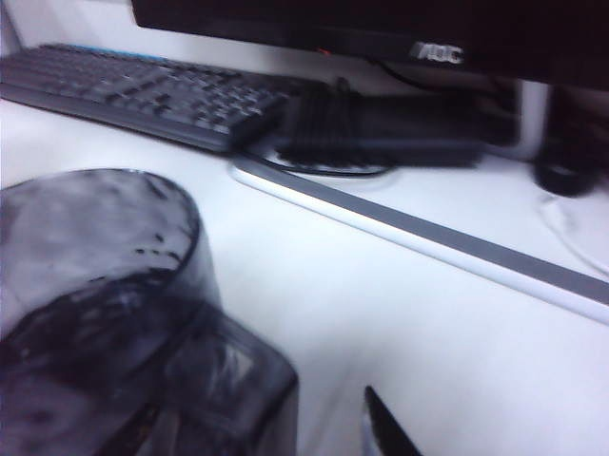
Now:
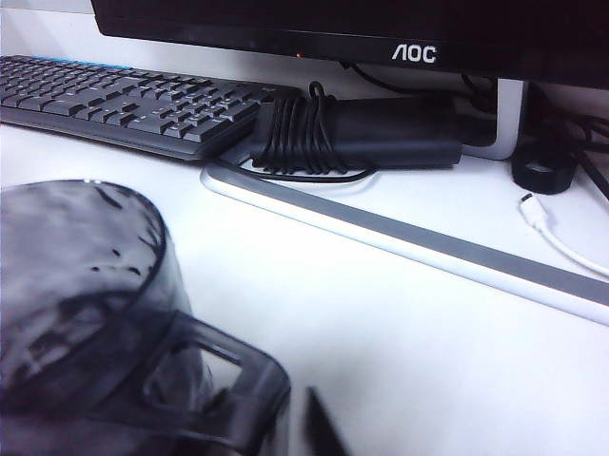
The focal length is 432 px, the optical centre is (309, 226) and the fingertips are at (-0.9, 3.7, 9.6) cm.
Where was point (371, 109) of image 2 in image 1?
[395, 106]
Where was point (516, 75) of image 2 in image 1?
[539, 78]
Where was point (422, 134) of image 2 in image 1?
[446, 132]
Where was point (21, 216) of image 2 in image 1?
[75, 198]
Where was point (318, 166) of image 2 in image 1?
[341, 161]
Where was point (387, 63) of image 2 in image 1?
[413, 62]
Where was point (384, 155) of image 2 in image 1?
[407, 152]
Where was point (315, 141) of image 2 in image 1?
[340, 136]
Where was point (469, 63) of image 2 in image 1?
[494, 65]
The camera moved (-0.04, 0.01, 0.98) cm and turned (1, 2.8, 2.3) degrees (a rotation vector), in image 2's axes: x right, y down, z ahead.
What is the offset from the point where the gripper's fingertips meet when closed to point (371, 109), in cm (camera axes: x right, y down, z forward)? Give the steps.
Match in image 1: (395, 106)
Lens distortion: small
Corrected for the turn = (395, 106) rotated by (-1, -2.8, -2.3) degrees = (368, 112)
Disparity in x = 368 − 371 = -3 px, too small to triangulate
Estimated depth ≈ 31.8 cm
Right of the camera = (x − centre x) × depth ÷ focal length = (371 − 309) × 31.8 ÷ 432 = 4.6 cm
Down from the camera = (y − centre y) × depth ÷ focal length = (109 − 226) × 31.8 ÷ 432 = -8.6 cm
Offset = (right, down, depth) − fingertips = (4.6, -8.6, 31.8) − (-0.9, 3.7, 9.6) = (5.5, -12.3, 22.2) cm
Between the fingers? no
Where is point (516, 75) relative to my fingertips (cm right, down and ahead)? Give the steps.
Match in image 1: (539, 78)
Lens distortion: small
Corrected for the turn = (539, 78) rotated by (-1, -2.8, -2.3) degrees = (506, 81)
Disparity in x = 506 − 516 = -10 px
Pixels from centre = 506 − 309 = 197 px
Depth = (focal length × move right − pixels from centre × move ahead) ÷ disparity = (432 × (-0.04) − 197 × 0.98) ÷ (-10) = (-17.28 − 193.06) ÷ (-10) = -210.34 ÷ (-10) = 21.0 cm
Right of the camera = (x − centre x) × depth ÷ focal length = (516 − 309) × 21.0 ÷ 432 = 10.1 cm
Down from the camera = (y − centre y) × depth ÷ focal length = (75 − 226) × 21.0 ÷ 432 = -7.3 cm
Offset = (right, down, depth) − fingertips = (10.1, -7.3, 21.0) − (-0.9, 3.7, 9.6) = (11.0, -11.0, 11.4) cm
Between the fingers? no
